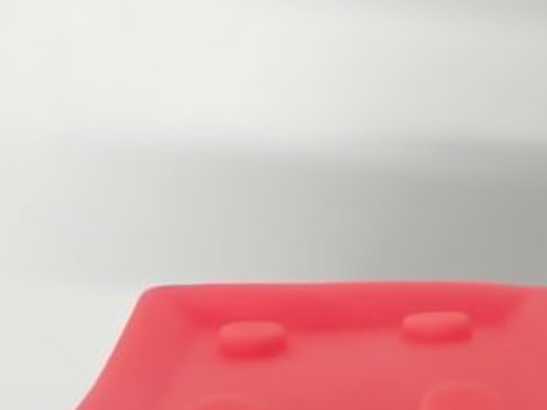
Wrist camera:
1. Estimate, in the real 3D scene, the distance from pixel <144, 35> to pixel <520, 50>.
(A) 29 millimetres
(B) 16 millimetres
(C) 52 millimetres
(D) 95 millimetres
D
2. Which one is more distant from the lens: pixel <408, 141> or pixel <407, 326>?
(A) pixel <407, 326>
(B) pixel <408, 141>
B
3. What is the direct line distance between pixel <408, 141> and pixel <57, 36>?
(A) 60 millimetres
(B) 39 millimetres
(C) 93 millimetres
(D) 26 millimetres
C
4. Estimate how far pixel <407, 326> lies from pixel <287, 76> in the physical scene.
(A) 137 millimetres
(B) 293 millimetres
A
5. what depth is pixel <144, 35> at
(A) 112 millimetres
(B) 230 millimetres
B
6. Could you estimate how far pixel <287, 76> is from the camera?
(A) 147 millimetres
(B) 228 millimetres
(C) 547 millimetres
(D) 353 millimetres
B
